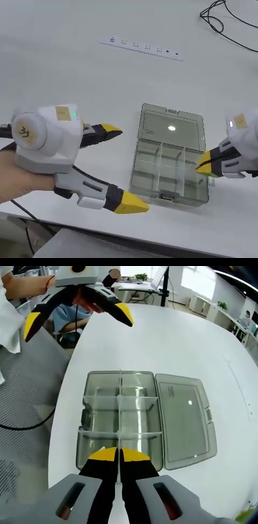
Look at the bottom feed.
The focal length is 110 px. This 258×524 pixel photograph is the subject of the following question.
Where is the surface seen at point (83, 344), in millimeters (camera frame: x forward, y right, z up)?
(300, -134, 155)

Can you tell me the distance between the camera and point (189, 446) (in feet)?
0.51

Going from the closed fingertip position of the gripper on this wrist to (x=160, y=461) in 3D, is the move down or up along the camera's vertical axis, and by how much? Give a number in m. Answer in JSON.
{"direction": "down", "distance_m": 0.024}

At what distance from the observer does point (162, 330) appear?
1.183 feet

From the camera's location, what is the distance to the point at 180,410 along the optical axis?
0.19 m

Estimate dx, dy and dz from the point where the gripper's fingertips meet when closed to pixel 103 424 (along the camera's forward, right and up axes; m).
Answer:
(0.066, -0.037, 0.013)

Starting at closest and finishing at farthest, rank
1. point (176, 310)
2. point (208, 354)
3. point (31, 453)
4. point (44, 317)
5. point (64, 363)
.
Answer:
point (44, 317), point (31, 453), point (64, 363), point (208, 354), point (176, 310)

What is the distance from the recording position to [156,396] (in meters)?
0.18

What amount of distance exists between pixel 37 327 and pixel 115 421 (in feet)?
0.65

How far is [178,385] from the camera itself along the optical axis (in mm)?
209

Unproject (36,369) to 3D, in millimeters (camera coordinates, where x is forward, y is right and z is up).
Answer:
(172, -188, 54)

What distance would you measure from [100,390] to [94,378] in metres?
0.03

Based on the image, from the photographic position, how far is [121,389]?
22.3cm

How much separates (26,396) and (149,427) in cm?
23.3

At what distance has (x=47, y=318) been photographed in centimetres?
11.1

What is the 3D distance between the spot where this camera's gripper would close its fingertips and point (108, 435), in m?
0.04

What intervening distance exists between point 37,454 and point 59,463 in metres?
0.05

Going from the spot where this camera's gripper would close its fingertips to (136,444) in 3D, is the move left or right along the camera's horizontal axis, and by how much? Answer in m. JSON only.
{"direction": "right", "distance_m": 0.021}

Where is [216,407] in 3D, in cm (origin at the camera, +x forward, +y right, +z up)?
(21.9, 21.7, -2.9)

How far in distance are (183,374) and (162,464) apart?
8.52 inches

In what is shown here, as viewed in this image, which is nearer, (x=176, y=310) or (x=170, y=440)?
(x=170, y=440)

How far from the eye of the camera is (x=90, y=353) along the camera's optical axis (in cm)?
27.8

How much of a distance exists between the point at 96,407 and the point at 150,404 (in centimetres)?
9.2

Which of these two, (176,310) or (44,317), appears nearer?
(44,317)

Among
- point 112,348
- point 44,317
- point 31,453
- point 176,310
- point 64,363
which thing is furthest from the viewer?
point 176,310

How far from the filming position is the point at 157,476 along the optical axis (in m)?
0.06

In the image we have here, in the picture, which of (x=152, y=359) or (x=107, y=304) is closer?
(x=107, y=304)
